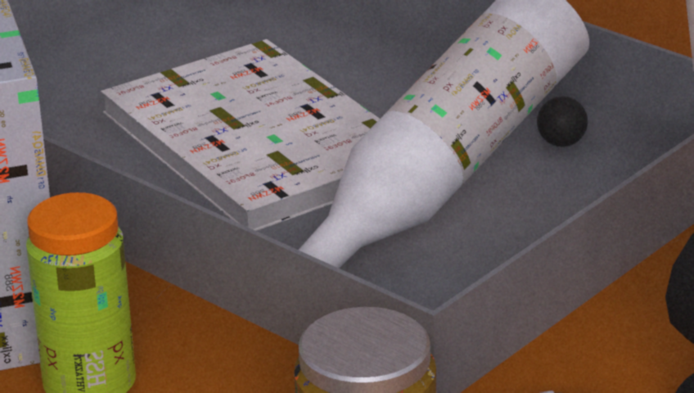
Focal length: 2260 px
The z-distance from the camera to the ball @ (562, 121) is 1.75 meters.
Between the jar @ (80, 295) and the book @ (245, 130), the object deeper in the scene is the book.
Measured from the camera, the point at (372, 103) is 1.85 meters away.
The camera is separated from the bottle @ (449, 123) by 1.61 meters.
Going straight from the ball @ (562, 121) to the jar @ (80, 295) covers 0.47 meters.
